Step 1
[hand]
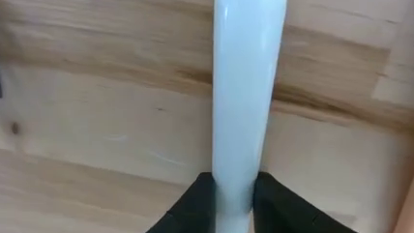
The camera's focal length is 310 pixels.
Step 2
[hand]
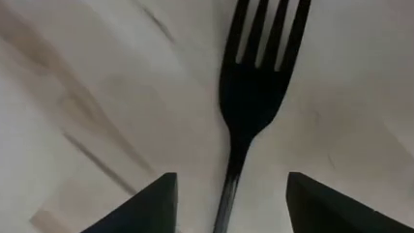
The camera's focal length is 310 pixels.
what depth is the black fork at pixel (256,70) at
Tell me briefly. Close to 10.8 cm.
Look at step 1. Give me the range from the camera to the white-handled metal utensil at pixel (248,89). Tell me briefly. It's about 8.4 cm away.
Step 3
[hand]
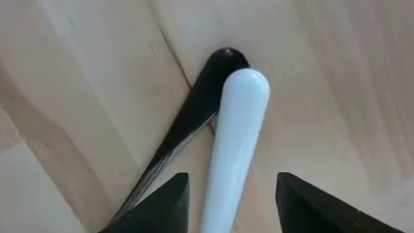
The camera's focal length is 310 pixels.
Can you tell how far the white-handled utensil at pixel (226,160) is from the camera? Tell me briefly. It's 12.8 cm away.
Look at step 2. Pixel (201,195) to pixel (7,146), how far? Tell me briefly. ~8.1 cm
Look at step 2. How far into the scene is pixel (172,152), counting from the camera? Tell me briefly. Roughly 11.9 cm.
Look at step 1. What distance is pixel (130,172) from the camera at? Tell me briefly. About 9.8 cm.
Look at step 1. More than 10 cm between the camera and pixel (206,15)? No
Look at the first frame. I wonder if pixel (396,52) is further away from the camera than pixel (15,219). No
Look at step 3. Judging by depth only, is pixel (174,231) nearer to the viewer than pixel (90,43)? Yes
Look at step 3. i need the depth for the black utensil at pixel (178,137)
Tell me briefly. Depth: 13.7 cm.
